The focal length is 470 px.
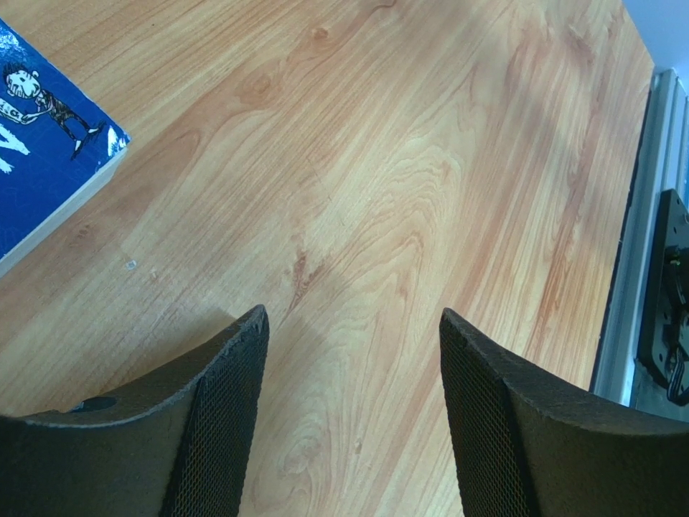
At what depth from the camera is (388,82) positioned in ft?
0.755

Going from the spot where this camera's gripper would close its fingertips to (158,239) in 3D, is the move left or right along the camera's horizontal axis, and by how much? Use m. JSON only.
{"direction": "left", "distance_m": 0.061}

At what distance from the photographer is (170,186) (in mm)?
154

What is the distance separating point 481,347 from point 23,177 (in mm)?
110

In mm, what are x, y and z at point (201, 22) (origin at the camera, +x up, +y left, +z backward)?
(87, 53, -173)

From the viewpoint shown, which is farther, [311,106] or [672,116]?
[672,116]

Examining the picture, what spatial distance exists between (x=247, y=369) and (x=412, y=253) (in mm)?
118

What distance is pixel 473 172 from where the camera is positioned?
10.18 inches

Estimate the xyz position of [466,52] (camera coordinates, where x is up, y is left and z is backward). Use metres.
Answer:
(0.124, -0.074, -0.279)

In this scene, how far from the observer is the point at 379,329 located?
196mm

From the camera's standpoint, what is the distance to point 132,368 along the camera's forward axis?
13.6cm

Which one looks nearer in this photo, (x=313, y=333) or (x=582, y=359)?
(x=313, y=333)

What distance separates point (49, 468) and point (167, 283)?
10.3cm

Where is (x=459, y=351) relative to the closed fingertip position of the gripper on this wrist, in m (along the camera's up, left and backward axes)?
(-0.003, -0.027, 0.032)

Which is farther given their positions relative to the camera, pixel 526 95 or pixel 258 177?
pixel 526 95

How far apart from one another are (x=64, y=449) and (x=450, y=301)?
197 millimetres

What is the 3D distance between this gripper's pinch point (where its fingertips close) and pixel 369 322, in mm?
46

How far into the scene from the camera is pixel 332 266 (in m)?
0.187

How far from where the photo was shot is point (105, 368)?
13.2 centimetres

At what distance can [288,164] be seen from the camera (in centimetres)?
18.4

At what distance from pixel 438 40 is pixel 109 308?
224 millimetres

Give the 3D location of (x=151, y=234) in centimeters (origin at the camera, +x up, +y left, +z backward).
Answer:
(0.8, 6.0, -14.7)

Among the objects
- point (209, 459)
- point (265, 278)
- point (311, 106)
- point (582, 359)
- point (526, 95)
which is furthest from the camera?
point (526, 95)

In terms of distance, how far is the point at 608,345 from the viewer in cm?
32.9

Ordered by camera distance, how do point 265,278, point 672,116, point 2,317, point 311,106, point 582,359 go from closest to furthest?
point 2,317 → point 265,278 → point 311,106 → point 582,359 → point 672,116

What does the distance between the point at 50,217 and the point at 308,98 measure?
4.69 inches

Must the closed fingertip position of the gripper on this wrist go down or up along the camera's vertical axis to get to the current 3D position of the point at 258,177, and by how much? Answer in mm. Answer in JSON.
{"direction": "up", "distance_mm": 50}
